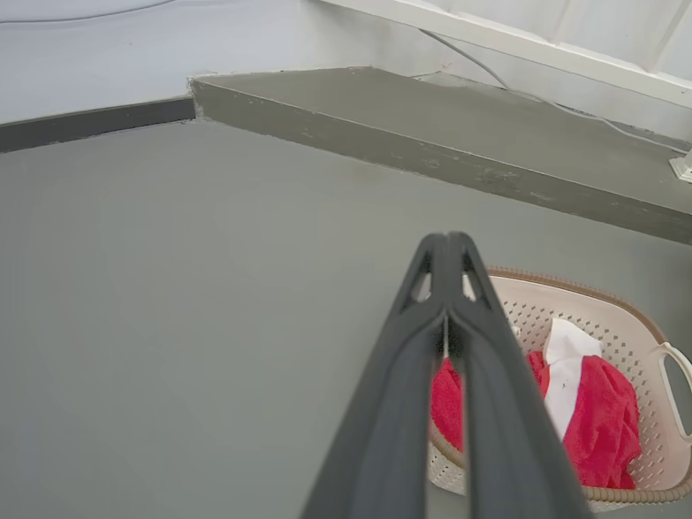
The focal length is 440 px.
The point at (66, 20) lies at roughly 640 mm from the camera.
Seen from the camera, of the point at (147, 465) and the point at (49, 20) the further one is the point at (49, 20).
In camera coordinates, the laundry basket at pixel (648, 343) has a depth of 441 mm.
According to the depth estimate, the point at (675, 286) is 661 mm from the camera.
